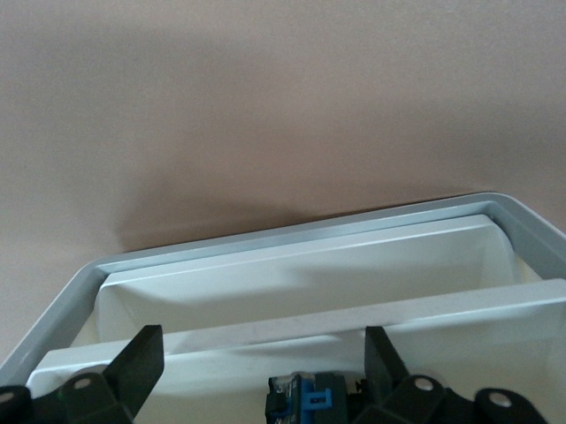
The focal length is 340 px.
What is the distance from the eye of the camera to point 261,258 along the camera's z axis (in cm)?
21.6

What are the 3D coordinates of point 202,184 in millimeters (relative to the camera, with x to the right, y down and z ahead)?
(-54, -20, 219)

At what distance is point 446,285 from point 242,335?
137mm

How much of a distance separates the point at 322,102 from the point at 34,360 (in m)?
0.20

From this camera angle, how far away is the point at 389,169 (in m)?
0.21

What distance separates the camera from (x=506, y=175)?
0.688 feet

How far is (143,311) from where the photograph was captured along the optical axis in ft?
0.76

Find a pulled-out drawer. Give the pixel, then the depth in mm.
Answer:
[300, 291], 225 mm

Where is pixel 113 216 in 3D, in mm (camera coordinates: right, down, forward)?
(-118, 1, 234)

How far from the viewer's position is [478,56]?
17.6 centimetres

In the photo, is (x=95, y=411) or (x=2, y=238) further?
(x=2, y=238)

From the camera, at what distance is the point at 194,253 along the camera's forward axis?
22.5 centimetres

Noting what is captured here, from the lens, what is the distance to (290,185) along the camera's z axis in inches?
8.57

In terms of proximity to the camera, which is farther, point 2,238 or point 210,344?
point 2,238

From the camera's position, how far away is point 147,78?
0.616 ft

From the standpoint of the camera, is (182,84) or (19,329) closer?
(182,84)

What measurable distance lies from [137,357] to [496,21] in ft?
0.73

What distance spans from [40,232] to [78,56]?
0.431 feet
